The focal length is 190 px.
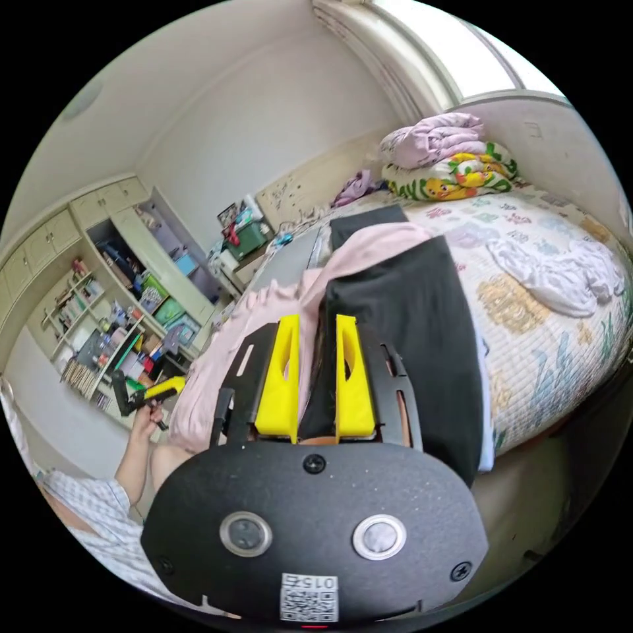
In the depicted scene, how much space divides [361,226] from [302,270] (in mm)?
412

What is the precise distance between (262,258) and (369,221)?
1592mm

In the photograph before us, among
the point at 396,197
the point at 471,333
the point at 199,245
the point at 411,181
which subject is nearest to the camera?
the point at 471,333

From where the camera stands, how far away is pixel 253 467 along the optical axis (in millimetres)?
42

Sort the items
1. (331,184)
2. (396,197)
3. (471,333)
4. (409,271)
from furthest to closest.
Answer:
(331,184)
(396,197)
(409,271)
(471,333)

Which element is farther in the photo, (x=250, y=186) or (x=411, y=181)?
(x=250, y=186)

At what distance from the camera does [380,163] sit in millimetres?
1684

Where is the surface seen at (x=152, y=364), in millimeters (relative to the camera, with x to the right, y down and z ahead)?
(-2290, 632, 1956)

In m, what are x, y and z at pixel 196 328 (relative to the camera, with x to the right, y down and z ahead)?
(-1.877, 0.141, 2.552)

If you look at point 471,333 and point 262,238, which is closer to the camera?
point 471,333

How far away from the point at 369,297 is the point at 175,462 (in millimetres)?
824

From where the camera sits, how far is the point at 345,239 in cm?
63.4

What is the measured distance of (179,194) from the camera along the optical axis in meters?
1.978

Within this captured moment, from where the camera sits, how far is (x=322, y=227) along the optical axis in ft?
4.899

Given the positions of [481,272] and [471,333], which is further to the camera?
[481,272]

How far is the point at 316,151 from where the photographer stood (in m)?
1.709

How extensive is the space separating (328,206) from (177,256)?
2564 millimetres

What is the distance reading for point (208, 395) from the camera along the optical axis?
1.848 ft

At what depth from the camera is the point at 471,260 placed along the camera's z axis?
0.398 meters

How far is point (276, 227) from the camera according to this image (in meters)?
2.252

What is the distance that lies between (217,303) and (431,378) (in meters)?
3.394

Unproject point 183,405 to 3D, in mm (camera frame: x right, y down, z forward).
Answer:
(-535, 346, 590)

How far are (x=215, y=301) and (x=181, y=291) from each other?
0.806m
